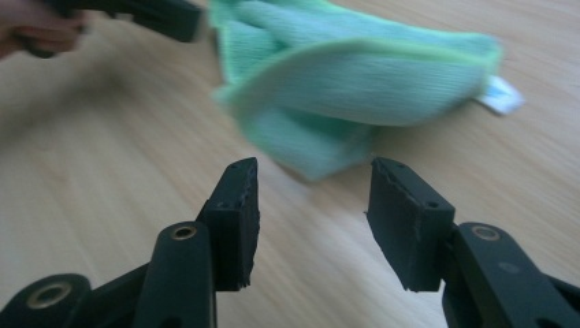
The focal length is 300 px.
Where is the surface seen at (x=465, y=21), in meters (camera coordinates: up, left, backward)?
(0.114, -0.140, -0.235)

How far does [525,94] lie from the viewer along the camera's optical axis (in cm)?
19.4

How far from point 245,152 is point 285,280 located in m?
0.088

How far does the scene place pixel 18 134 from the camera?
248mm

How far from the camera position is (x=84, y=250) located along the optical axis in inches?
7.36

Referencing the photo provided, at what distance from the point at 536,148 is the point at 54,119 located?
35.6 centimetres

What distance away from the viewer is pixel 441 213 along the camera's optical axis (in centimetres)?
7.2

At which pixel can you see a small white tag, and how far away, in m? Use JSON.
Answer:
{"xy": [499, 96], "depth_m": 0.196}

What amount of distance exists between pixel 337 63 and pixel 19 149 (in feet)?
0.860

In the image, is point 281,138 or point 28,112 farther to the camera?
point 28,112

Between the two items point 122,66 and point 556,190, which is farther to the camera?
point 122,66

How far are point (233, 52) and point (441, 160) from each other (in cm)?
16.9

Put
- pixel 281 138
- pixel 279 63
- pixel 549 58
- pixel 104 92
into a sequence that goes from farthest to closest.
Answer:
pixel 104 92, pixel 549 58, pixel 281 138, pixel 279 63

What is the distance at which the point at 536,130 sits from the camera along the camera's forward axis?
0.181 metres

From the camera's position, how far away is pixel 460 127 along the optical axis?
0.189m

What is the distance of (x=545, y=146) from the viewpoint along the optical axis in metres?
0.175

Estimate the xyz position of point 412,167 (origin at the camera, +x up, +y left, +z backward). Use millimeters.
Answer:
(-2, -75, -181)

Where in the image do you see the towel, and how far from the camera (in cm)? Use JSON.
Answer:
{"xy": [349, 82], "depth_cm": 14.8}

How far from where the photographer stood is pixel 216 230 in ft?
0.239
